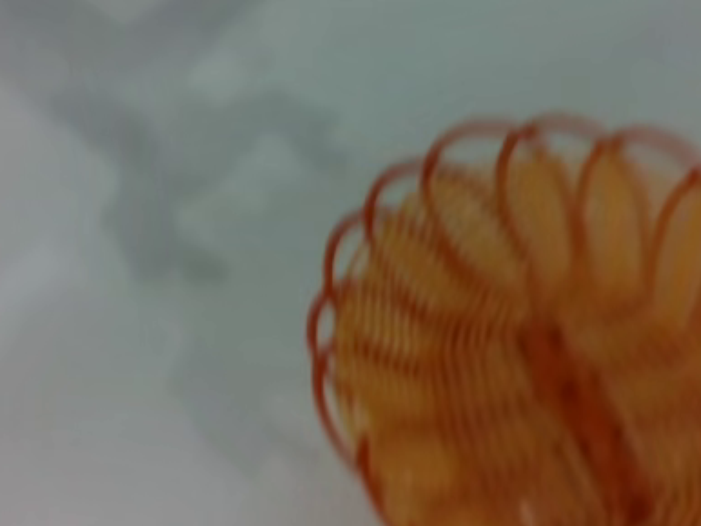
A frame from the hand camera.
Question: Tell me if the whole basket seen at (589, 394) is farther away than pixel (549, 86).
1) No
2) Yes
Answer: 1

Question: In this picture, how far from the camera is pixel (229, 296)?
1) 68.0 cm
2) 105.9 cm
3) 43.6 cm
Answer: 3

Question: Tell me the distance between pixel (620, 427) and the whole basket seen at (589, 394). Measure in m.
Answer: 0.014 m

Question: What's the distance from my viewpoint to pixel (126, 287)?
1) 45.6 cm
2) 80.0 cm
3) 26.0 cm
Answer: 1

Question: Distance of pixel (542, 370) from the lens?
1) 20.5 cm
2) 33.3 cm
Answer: 2

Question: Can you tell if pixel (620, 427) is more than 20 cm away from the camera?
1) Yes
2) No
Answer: 1

